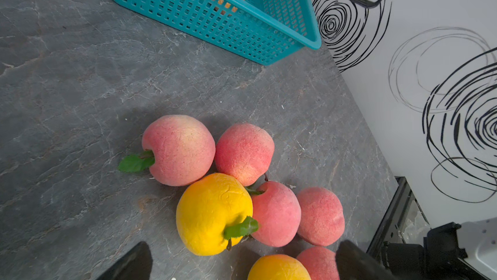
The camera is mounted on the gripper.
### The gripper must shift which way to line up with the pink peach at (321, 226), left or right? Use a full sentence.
With respect to the fingers, the pink peach at (321, 226) is located on the right.

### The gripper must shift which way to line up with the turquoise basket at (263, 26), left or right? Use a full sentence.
With respect to the fingers, the turquoise basket at (263, 26) is located on the right.

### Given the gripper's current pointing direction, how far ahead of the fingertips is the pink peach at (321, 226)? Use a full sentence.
Measured along the approach axis, the fingertips are short of the pink peach at (321, 226) by 12.7 centimeters.

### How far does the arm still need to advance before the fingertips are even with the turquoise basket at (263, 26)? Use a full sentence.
The forward offset of the turquoise basket at (263, 26) from the gripper's fingertips along the approach axis is 26.9 centimeters.

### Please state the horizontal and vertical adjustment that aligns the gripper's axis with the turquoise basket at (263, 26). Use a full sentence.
In the gripper's frame, pointing the fingers straight at the turquoise basket at (263, 26) calls for a shift of 3.0 centimeters right and 9.6 centimeters up.

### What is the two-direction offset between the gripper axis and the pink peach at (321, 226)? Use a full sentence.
Aligning the claw with the pink peach at (321, 226) in the end effector's frame takes 10.8 centimeters right and 13.4 centimeters down.

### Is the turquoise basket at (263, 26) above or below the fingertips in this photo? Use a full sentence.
The turquoise basket at (263, 26) appears above the fingertips in the photo.

